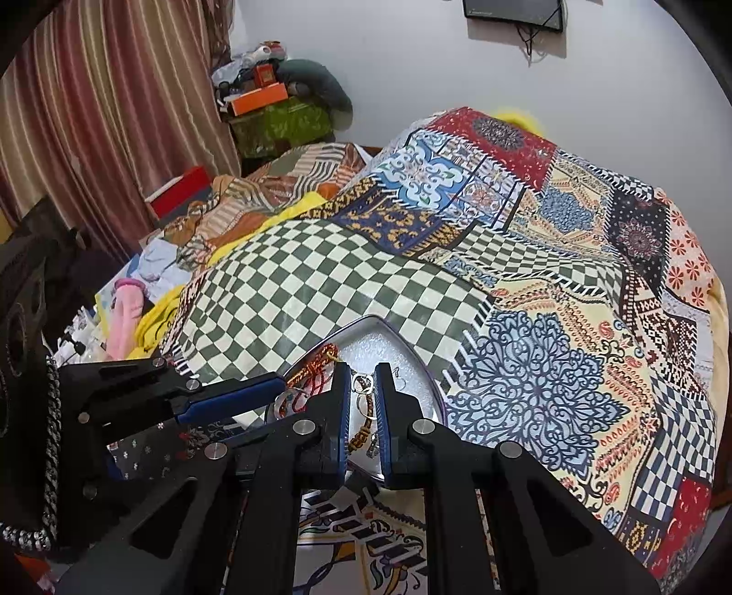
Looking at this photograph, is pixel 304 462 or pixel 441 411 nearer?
pixel 304 462

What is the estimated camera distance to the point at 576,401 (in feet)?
0.446

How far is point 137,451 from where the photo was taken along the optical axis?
5.75 inches

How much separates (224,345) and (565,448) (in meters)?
0.247

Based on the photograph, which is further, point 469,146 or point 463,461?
point 469,146

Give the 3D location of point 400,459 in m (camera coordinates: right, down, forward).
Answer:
(0.012, 0.043, 0.069)

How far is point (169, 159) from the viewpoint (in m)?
1.236

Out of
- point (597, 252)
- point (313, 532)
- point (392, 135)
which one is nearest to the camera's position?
point (313, 532)

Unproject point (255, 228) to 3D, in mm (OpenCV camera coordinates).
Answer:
(-254, -187, 664)

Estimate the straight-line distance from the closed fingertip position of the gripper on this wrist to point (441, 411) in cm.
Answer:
5.3

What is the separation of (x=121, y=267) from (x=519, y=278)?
182.0 centimetres

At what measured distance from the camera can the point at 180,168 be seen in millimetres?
1308

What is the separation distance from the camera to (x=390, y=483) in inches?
2.61

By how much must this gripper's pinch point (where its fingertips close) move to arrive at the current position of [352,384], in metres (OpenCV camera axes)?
(-0.003, 0.011, 0.030)

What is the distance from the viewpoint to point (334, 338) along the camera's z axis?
0.171 metres

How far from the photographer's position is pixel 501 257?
10.89 inches

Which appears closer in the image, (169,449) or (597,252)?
(169,449)

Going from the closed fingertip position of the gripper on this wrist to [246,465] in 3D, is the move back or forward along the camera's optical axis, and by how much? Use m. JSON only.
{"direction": "back", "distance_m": 0.064}

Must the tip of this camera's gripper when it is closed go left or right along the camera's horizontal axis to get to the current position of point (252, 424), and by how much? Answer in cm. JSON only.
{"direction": "left", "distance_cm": 7.2}

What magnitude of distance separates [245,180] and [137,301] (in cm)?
51.5

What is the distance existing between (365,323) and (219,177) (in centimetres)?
94.0

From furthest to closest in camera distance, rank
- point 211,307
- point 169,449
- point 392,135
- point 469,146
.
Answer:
point 392,135 → point 469,146 → point 211,307 → point 169,449

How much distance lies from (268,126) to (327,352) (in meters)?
1.406

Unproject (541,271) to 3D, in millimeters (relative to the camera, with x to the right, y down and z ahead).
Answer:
(173, -29, 223)

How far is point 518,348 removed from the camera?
0.551 feet

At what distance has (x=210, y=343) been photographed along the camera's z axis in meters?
0.204

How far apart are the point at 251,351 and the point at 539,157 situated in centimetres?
57.3
